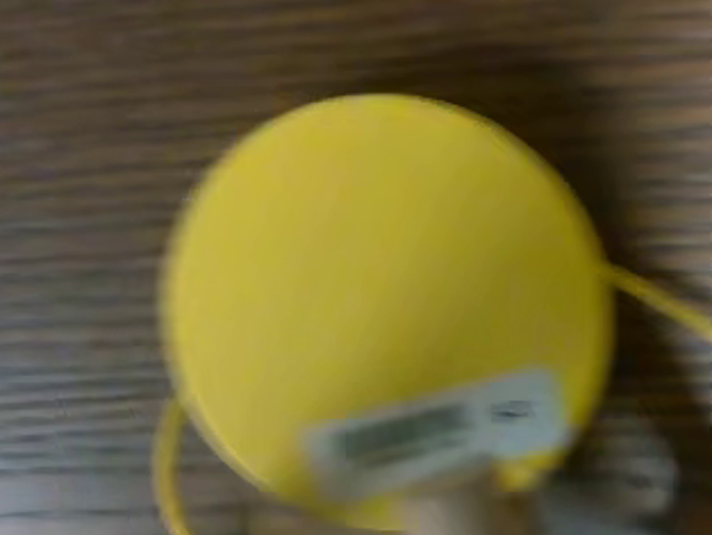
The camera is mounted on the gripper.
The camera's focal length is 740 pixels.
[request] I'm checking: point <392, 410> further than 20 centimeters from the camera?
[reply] no
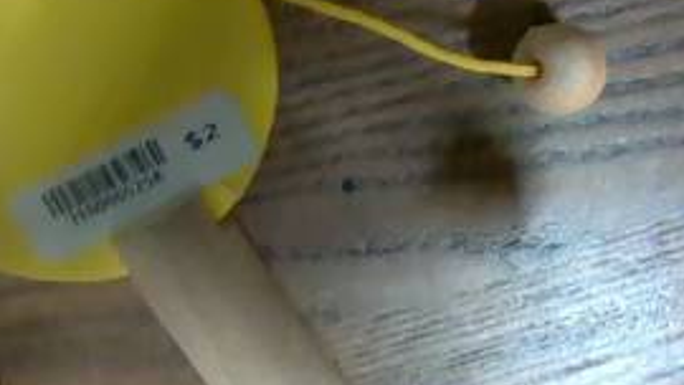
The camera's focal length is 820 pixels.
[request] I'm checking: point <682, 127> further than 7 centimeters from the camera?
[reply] yes
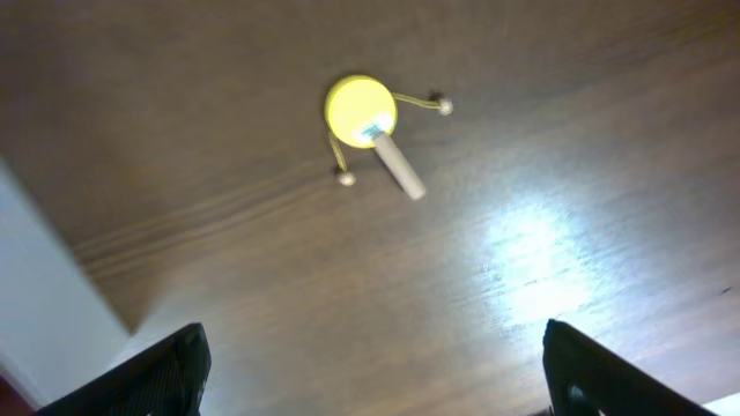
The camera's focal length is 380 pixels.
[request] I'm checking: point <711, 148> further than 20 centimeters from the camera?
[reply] yes
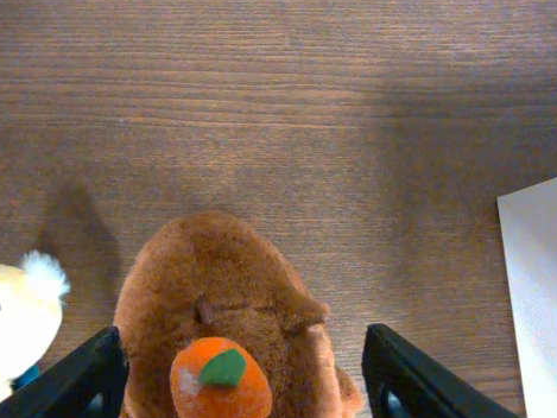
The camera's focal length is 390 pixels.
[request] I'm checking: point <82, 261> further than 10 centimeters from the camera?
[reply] yes
